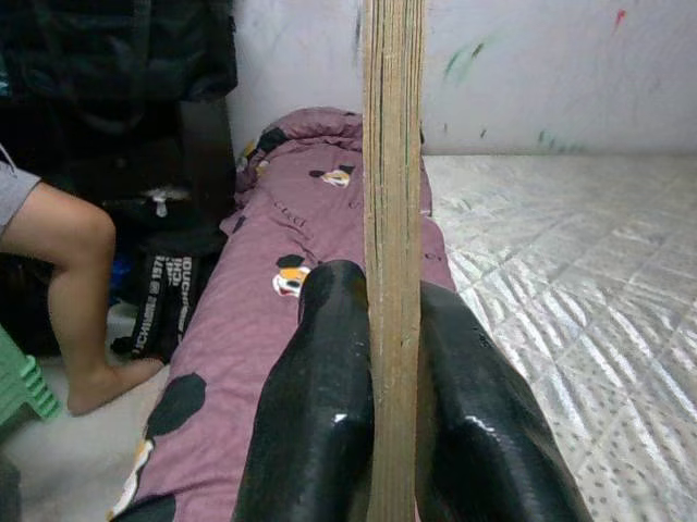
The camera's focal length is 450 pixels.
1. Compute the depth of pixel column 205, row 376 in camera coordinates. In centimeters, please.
approx. 57.7 cm
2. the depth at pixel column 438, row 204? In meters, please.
approx. 1.068 m
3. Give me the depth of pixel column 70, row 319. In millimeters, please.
approx. 901 mm
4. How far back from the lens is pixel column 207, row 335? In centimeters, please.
approx. 65.7 cm
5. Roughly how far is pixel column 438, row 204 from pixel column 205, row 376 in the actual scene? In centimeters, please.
approx. 69.8 cm
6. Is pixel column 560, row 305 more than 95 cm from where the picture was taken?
no
